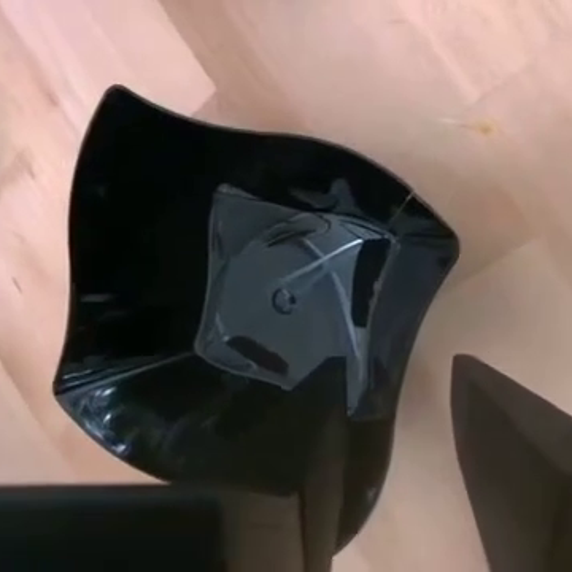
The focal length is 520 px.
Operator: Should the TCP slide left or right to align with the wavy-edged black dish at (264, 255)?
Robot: Left
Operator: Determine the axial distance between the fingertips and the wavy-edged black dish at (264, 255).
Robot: 0.03 m
